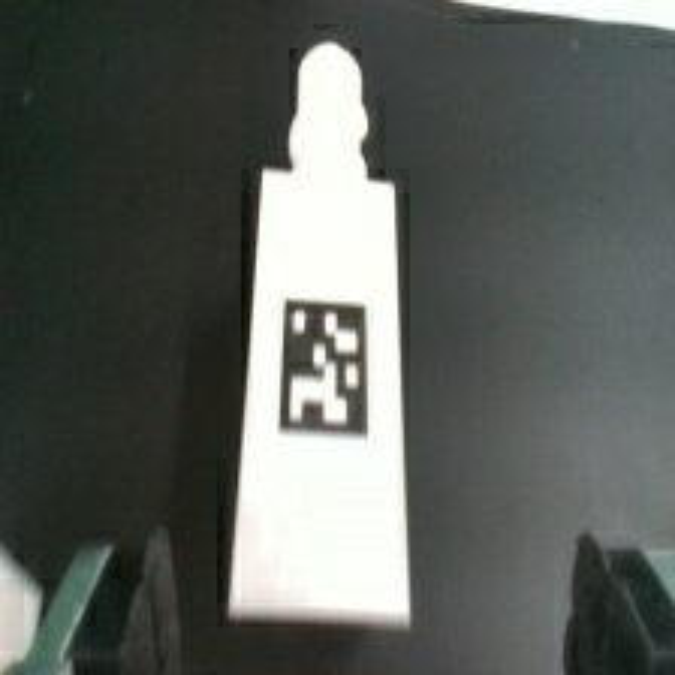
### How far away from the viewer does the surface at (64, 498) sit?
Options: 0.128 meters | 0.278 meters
0.128 meters

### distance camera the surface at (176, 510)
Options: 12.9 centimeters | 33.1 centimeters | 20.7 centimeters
12.9 centimeters

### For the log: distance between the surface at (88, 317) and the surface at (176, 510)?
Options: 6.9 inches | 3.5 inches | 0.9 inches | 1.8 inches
1.8 inches

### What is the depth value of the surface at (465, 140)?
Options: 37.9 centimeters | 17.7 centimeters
17.7 centimeters

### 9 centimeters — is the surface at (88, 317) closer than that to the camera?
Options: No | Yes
No

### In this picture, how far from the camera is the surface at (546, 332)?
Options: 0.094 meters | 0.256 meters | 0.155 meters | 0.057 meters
0.155 meters

